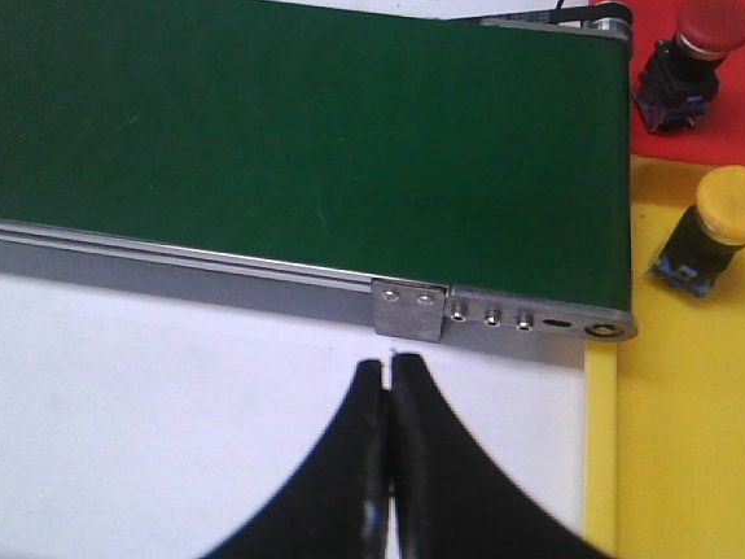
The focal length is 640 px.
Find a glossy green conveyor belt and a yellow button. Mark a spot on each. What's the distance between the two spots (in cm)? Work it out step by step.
Glossy green conveyor belt: at (438, 151), depth ≈ 30.2 cm
Yellow button: at (741, 205), depth ≈ 28.1 cm
Offset in the image plane ≈ 13.3 cm
Depth offset = 30.2 - 28.1 = 2.1 cm
Distance = sqrt(offset in the image plane^2 + depth offset^2) = sqrt(13.3^2 + 2.1^2) = 13.5 cm
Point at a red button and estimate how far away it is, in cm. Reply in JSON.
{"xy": [713, 21], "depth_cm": 32.8}
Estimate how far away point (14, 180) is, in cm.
29.8
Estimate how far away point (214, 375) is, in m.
0.327
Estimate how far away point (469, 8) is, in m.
0.441
